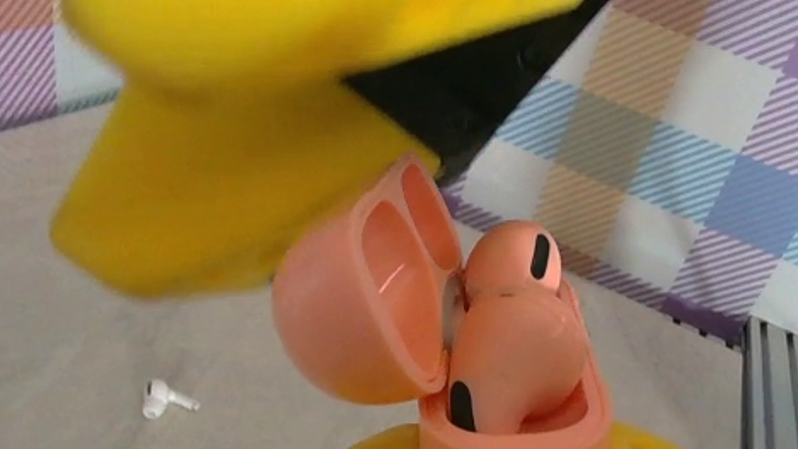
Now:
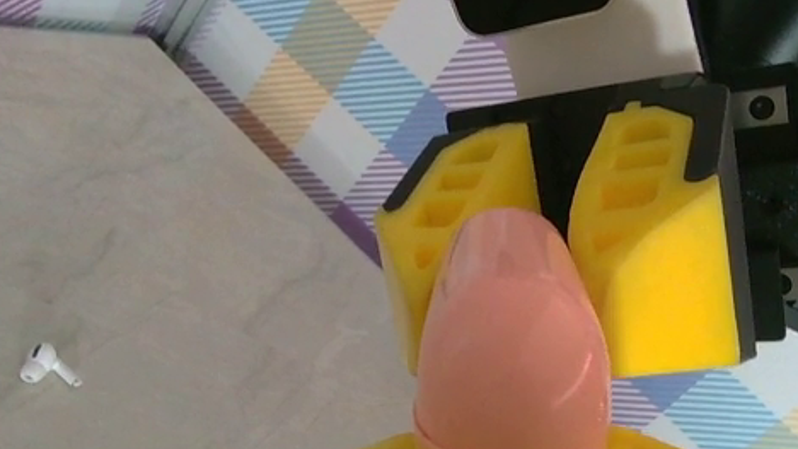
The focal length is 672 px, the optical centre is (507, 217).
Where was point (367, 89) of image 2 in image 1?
hidden
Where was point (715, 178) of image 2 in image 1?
moved
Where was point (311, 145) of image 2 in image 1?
hidden
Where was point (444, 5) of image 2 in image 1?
out of view
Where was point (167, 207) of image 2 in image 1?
hidden
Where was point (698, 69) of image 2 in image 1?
out of view
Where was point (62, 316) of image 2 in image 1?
[165, 353]
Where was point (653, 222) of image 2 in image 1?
moved
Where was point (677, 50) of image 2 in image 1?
out of view
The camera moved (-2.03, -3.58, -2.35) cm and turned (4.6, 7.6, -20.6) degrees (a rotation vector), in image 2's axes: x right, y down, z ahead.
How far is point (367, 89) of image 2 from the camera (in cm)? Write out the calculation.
In image 1: hidden, so can't triangulate
Depth ~ 77.9 cm
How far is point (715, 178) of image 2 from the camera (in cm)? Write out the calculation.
In image 1: it moved, so can't triangulate
Depth ~ 11.1 cm
